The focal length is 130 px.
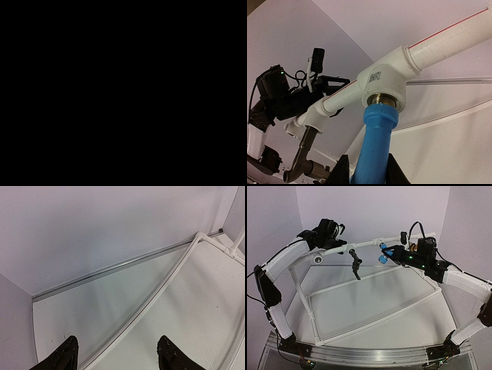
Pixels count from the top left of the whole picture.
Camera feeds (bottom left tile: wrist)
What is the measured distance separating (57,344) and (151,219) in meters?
0.581

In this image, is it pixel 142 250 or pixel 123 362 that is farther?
pixel 142 250

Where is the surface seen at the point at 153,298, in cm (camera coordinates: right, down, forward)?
(12.3, 8.0, 45.2)

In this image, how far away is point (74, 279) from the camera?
566mm

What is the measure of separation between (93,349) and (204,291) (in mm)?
464

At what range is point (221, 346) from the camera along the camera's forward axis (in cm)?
31.3

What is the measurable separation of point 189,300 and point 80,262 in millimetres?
444

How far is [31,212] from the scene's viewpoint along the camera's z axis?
0.908 ft

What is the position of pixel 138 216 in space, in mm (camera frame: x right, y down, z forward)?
(64, -203, 412)

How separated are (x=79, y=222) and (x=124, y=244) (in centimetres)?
20.5

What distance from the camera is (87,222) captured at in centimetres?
37.4

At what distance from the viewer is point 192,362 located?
5.4 cm

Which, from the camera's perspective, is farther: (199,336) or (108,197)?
(199,336)

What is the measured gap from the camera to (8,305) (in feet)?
1.229

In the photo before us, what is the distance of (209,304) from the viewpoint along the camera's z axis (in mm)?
404

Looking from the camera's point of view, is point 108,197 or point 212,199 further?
point 212,199

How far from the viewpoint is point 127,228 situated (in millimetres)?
442
